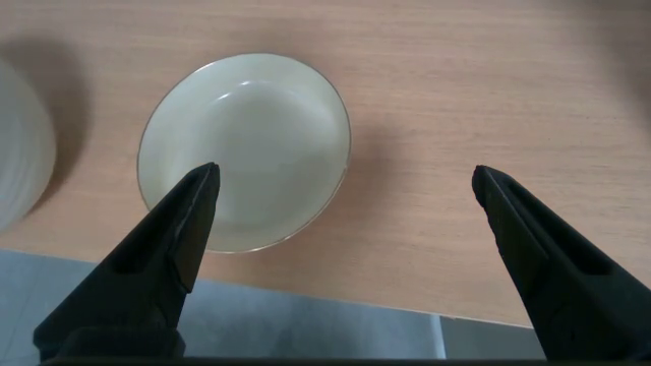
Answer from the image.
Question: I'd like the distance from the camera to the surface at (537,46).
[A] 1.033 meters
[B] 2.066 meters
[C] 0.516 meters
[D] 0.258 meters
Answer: D

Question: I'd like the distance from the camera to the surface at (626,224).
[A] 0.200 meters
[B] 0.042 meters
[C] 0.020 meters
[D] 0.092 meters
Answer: A

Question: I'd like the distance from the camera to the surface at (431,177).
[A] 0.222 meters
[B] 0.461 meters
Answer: A

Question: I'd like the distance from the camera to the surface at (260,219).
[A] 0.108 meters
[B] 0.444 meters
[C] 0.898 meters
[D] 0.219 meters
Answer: D

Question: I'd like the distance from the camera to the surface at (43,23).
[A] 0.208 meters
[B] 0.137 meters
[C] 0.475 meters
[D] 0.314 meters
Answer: D

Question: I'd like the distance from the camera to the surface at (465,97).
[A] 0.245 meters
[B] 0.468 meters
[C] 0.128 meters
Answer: A

